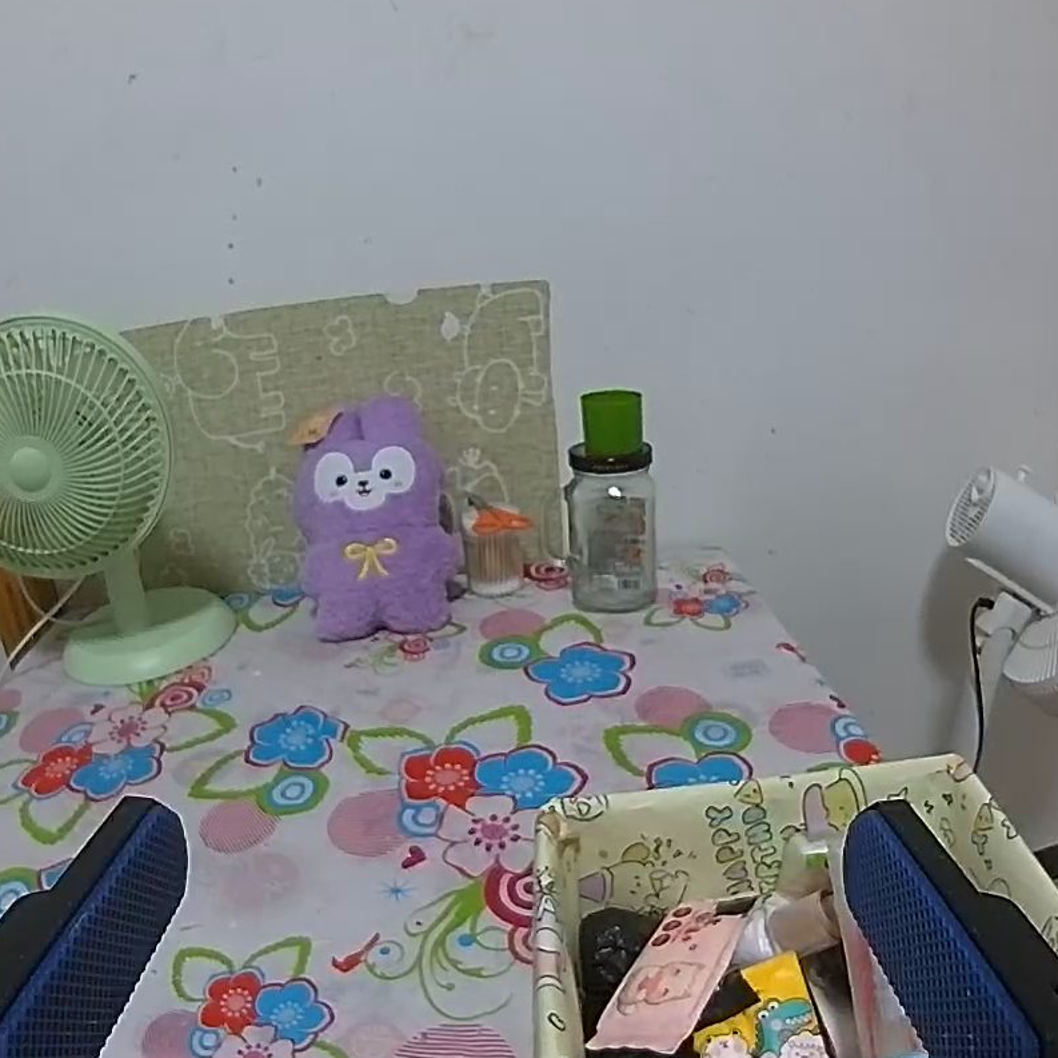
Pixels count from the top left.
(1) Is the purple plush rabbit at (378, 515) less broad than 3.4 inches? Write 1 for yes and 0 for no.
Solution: 0
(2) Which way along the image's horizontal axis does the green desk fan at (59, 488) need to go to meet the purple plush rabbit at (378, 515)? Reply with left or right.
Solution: right
